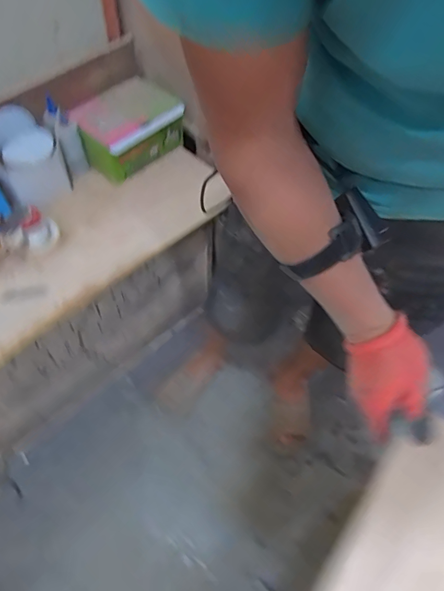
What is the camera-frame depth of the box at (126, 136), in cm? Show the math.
Edge pixels: (86, 157), (184, 103)
Real span across the line of sight ≈ 29.1 cm
Span in pixels = √((184 - 86)² + (157 - 103)²) = 112 px
Focal length ≈ 380 px
Depth = focal length · real span / span in pixels = 380 · 29.1 / 112 = 98.7 cm
